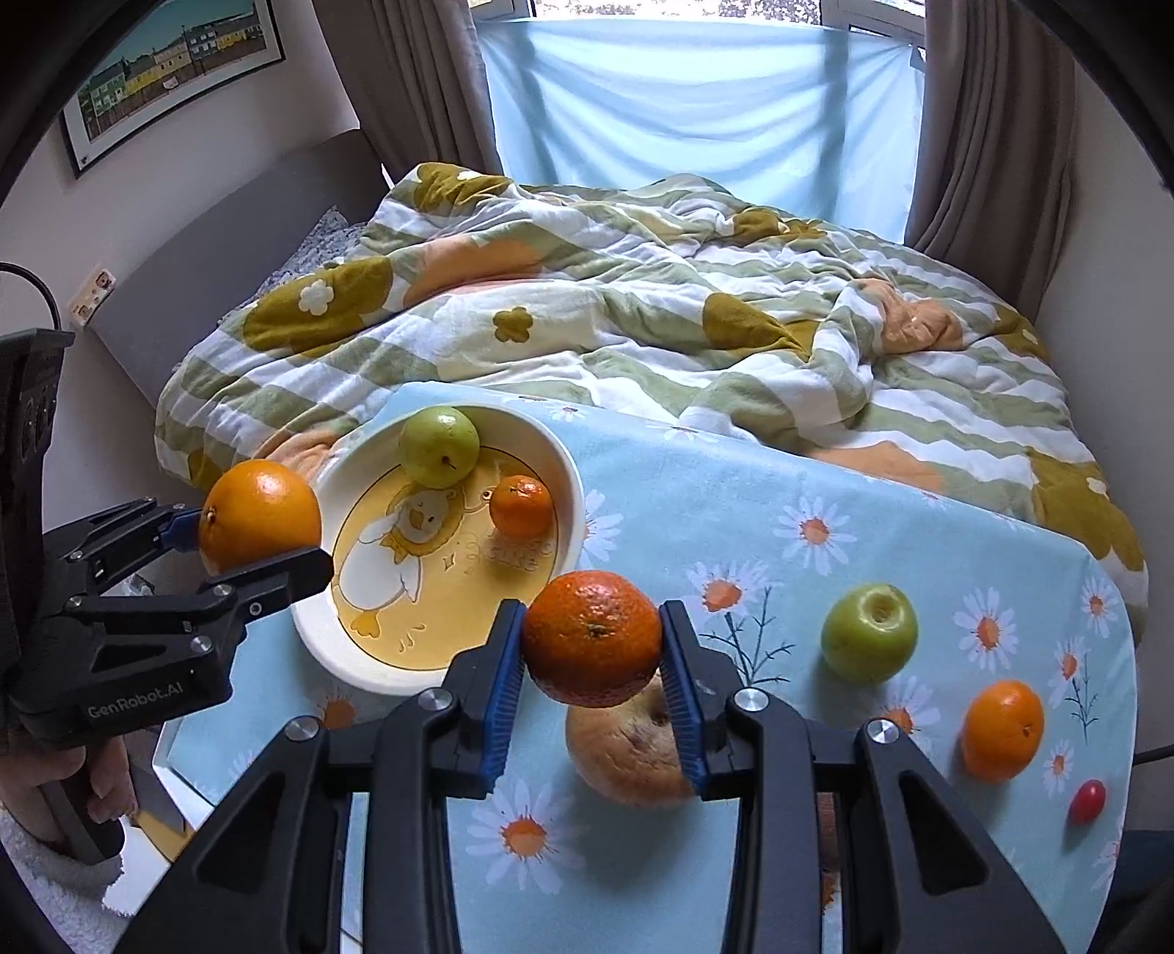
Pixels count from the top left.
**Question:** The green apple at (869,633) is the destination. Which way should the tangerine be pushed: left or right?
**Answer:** Right

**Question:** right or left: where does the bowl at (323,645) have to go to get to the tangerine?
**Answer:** Right

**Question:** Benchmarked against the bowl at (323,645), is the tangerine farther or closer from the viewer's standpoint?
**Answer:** Closer

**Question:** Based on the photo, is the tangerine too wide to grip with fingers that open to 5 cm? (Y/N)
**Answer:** N

